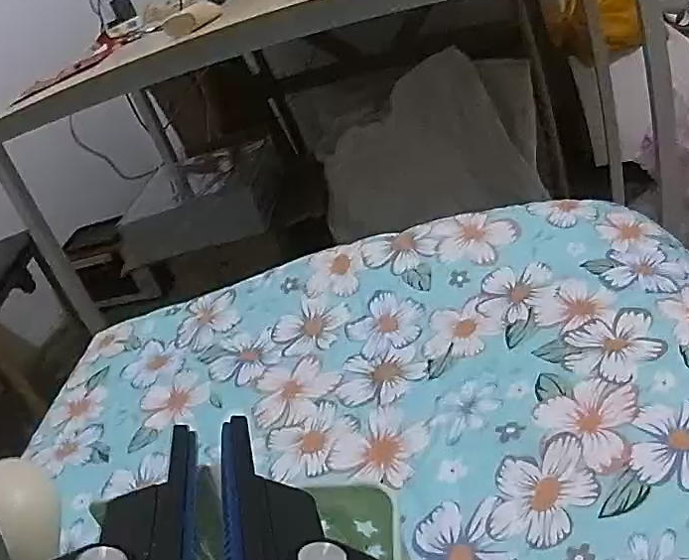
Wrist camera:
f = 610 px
Prompt: Tell me if the spot at pixel 15,199 is nearer to the camera than 0.5 m.
Response: No.

Prompt: What's the z-distance of the spot at pixel 100,74 from the camera? No need to be exact.
Response: About 0.8 m.

Prompt: The spot at pixel 532,109 is how far from the camera? No need to be exact.
Response: I'd say 1.3 m.

Prompt: I'm checking: the spot at pixel 530,139 further than 0.87 m from the camera?
Response: Yes.

Prompt: Depth to the spot at pixel 297,238, please. No need to be exact.
Response: Roughly 1.2 m from the viewpoint.

Prompt: Compute the depth of the spot at pixel 182,268 in camera coordinates. No need to be exact.
Response: The depth is 1.2 m.

Prompt: Say how far the spot at pixel 297,238 is from the spot at pixel 532,109. No need to be exact.
Response: approx 0.6 m

